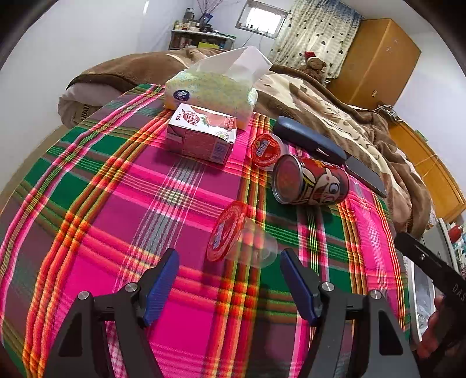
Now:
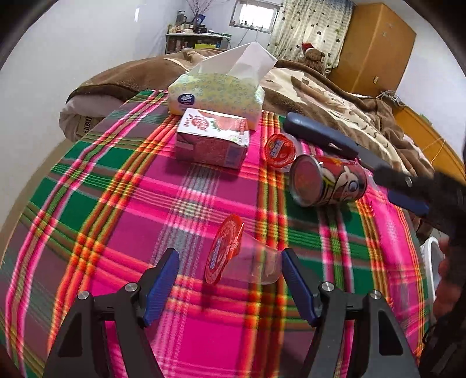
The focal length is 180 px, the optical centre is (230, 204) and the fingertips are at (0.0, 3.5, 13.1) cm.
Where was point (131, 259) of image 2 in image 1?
[114, 238]
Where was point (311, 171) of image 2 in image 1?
[293, 170]
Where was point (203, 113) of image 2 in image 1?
[195, 109]
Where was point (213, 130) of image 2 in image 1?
[202, 125]
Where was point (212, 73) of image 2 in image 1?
[209, 72]
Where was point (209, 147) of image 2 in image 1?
[197, 141]
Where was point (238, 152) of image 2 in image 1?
[225, 148]
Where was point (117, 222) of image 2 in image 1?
[104, 204]
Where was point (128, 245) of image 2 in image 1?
[112, 225]
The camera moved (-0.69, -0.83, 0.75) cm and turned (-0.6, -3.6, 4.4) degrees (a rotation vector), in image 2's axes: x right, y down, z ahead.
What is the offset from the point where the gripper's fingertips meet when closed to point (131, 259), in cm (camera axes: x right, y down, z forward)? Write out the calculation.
In image 1: (114, 238)
Lens distortion: large, but it has little effect on this depth
Corrected for the turn = (114, 238) rotated by (0.6, 3.6, -4.4) degrees = (132, 243)
Parallax in y = 243 − 259 = -16 px
Pixels from centre = 243 − 204 = 39 px
Depth = (focal length × move down − pixels from centre × move ahead) ÷ parallax = (180 × (-0.83) − 39 × 0.75) ÷ (-16) = (-149.4 − 29.25) ÷ (-16) = -178.65 ÷ (-16) = 11.2 cm
Right of the camera ≈ -7.2 cm
Down from the camera ≈ 3.9 cm
From the fingertips = (right, down, depth) − fingertips = (-7.2, 3.9, 11.2) − (0.0, 3.5, 13.1) = (-7.2, 0.4, -1.9) cm
Is that point where the fingertips would close? no
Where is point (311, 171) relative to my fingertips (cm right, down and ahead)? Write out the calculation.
In image 1: (293, 170)
Lens distortion: small
Corrected for the turn = (293, 170) rotated by (0.6, 3.6, -4.4) degrees = (303, 162)
Parallax in y = 162 − 171 = -9 px, too small to triangulate
Depth by eye ≈ 14.7 cm
Right of the camera ≈ 7.2 cm
Down from the camera ≈ -3.0 cm
From the fingertips = (right, down, depth) − fingertips = (7.2, -3.0, 14.7) − (0.0, 3.5, 13.1) = (7.2, -6.5, 1.6) cm
Is that point where the fingertips would close? no
